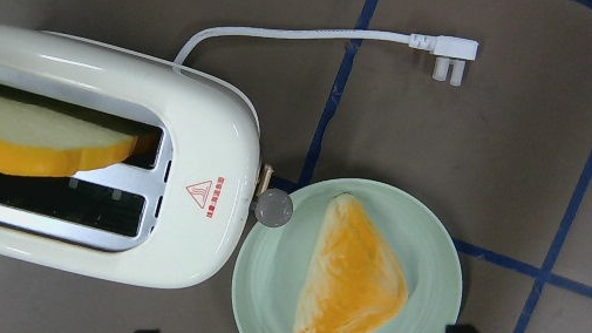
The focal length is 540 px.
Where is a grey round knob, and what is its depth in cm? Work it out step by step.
Location: (274, 208)
Opposite edges: (254, 208), (292, 208)
Size in pixels = 292 - 254 = 38 px
Physical size: about 2.3 cm
Depth = focal length * physical size / size in pixels = 540 * 2.3 / 38 = 32.7 cm
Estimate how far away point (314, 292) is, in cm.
44.7
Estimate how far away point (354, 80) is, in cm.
46.6
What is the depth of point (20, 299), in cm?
48.2
